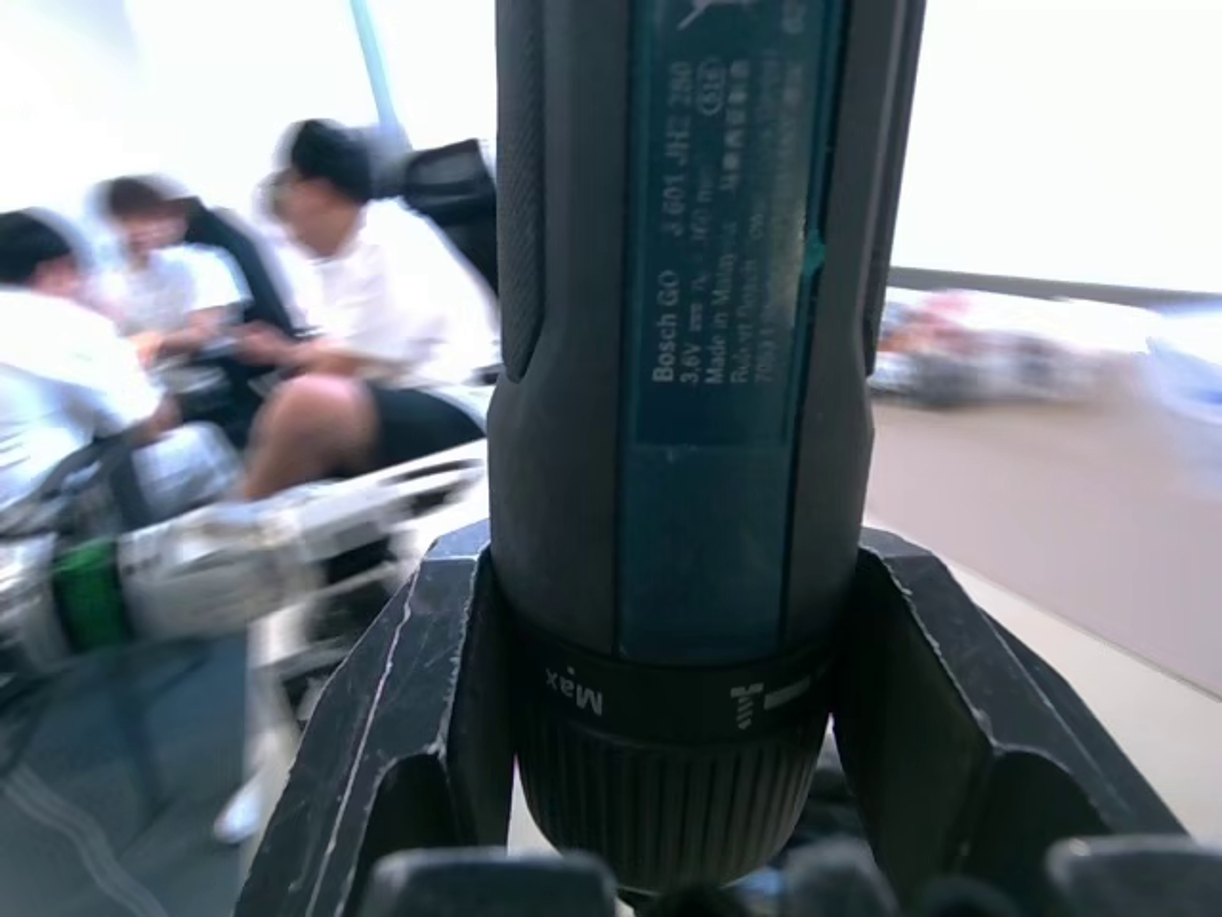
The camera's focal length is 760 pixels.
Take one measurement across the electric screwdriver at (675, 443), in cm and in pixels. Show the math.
Real size ≈ 3.4 cm
Edge pixels: (489, 439), (869, 448)
Apparent size = √((869 − 489)² + (448 − 439)²) = 380 px
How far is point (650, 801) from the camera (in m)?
0.07
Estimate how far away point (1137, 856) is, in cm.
5.1
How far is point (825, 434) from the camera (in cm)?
6.4
